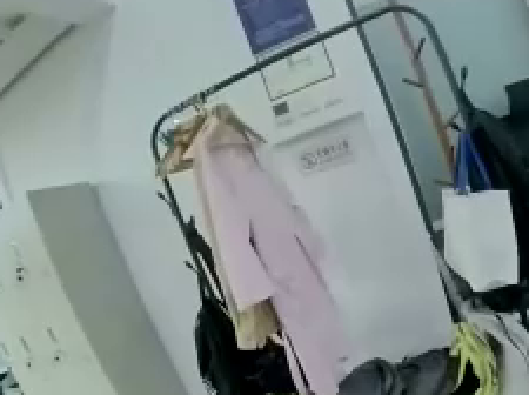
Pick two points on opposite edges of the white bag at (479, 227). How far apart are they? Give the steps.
Actual size ≈ 27.6 cm
Opposite edges: (477, 193), (484, 290)
Size in the image = √((484 − 477)² + (290 − 193)²) = 97 px
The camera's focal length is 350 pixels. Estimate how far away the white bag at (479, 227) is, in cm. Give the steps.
Distance from the camera = focal length × actual size ÷ size in the image = 350 × 27.6 ÷ 97 = 99.6 cm
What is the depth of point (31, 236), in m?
1.409
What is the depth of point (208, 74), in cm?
153.3
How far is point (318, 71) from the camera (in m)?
1.430
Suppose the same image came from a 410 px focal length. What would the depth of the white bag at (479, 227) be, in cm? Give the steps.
Distance from the camera = focal length × actual size ÷ size in the image = 410 × 27.6 ÷ 97 = 116.7 cm
